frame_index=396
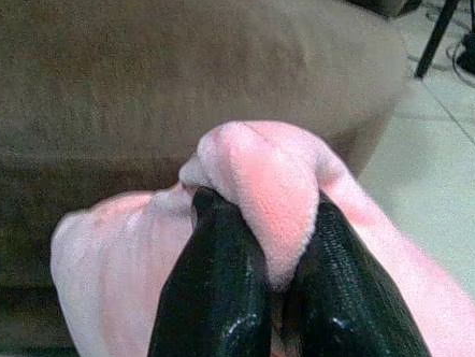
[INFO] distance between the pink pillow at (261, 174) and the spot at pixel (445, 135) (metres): 1.082
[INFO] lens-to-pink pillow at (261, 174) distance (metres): 0.073
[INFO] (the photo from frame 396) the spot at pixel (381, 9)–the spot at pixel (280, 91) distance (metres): 0.233
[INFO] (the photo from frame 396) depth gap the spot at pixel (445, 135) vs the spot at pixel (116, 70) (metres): 0.755
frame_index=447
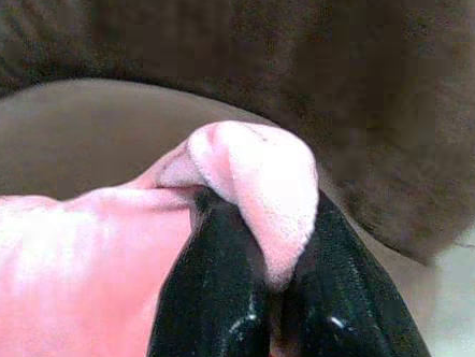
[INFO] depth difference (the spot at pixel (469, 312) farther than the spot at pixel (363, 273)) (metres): 0.852
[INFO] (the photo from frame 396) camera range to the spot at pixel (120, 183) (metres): 0.281
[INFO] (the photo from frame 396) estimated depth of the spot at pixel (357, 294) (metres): 0.063
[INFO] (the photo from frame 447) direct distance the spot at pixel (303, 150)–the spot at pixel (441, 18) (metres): 0.444
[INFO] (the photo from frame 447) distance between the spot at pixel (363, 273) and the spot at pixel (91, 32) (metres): 0.699
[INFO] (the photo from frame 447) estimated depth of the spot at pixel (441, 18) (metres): 0.445
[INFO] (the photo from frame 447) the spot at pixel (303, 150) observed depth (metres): 0.082
